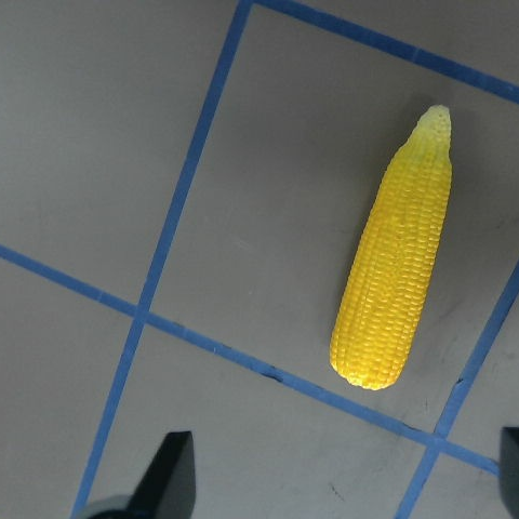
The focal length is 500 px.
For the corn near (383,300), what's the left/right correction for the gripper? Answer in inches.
right by 1.4 inches
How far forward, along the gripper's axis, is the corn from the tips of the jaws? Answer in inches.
5.9 inches
